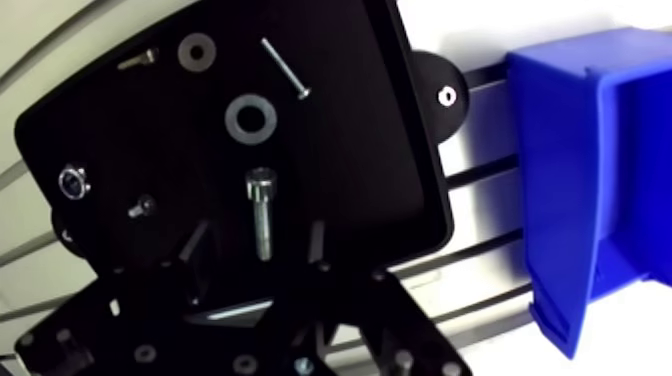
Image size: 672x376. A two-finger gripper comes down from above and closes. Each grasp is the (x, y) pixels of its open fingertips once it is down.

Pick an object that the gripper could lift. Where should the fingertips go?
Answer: [[238, 204], [286, 208]]

